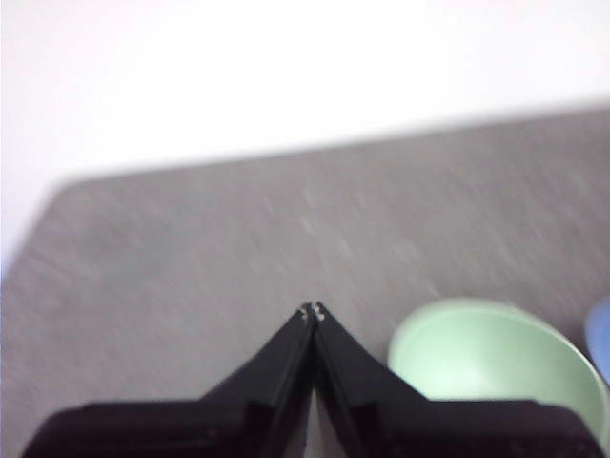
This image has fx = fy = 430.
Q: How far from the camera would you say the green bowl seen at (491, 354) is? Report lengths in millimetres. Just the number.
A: 383
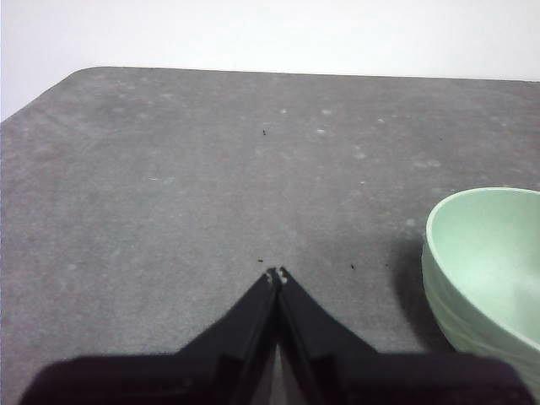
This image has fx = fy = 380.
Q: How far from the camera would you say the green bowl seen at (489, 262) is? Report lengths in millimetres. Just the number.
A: 282
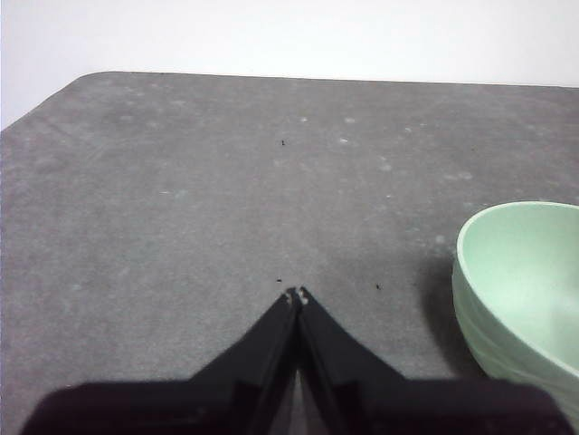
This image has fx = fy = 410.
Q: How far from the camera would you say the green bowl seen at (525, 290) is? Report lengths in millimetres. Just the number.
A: 281
